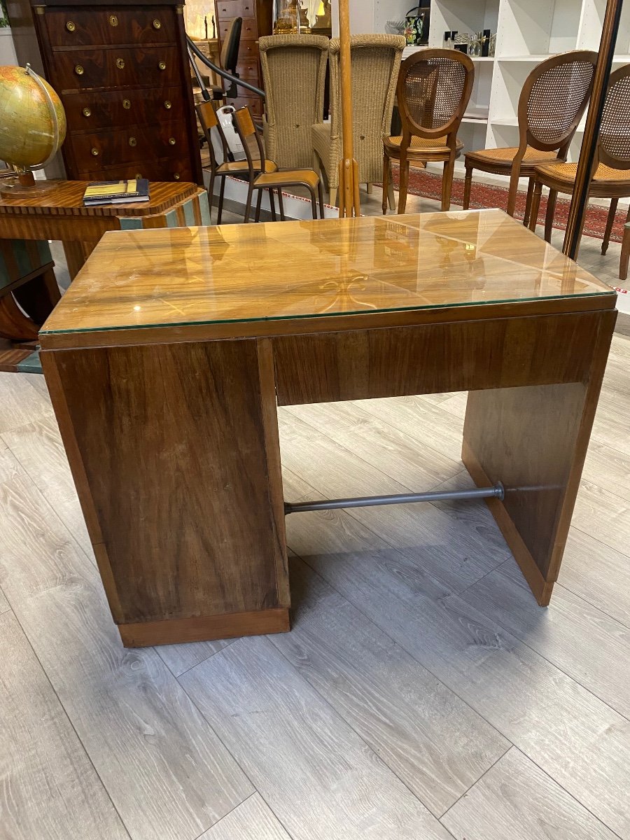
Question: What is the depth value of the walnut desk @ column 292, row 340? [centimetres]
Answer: 161.3 centimetres

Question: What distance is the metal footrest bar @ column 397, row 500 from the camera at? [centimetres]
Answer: 212.7 centimetres

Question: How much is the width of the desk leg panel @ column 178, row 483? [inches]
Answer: 14.8 inches

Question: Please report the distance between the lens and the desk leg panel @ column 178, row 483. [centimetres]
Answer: 172.9 centimetres

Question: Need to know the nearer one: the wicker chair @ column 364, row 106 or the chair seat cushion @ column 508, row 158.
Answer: the chair seat cushion

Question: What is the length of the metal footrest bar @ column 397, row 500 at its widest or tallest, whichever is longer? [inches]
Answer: 19.9 inches

